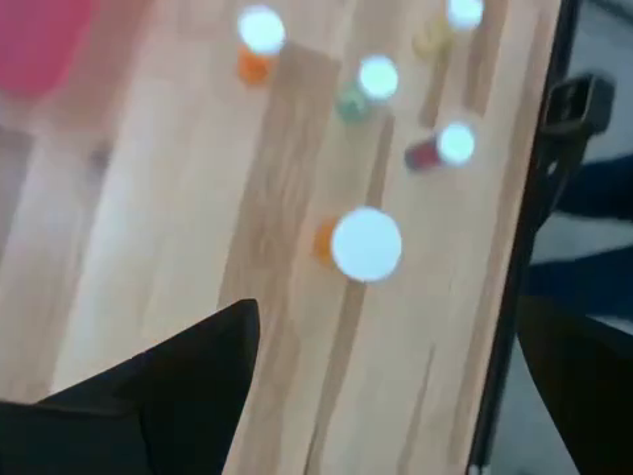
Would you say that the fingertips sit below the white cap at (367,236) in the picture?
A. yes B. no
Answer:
A.
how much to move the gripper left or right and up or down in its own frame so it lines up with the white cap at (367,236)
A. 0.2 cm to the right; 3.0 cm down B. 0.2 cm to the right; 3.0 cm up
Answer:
A.
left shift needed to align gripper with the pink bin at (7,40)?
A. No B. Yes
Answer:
B.
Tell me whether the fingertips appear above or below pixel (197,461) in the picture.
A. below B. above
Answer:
B.
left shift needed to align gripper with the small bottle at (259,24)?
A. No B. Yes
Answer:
B.
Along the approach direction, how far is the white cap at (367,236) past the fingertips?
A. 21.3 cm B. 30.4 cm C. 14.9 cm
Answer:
C.
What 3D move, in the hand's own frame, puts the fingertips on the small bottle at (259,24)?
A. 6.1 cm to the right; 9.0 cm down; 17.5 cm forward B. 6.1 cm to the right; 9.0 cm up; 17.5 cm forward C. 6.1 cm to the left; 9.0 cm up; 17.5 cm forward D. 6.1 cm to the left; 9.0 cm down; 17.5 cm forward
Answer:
C.
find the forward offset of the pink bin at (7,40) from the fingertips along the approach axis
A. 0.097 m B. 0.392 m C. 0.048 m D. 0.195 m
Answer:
D.
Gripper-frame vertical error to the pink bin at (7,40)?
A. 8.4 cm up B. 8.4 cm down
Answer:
A.
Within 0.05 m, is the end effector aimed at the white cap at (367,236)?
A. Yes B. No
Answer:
A.
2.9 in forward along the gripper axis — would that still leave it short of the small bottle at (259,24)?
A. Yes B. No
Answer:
A.
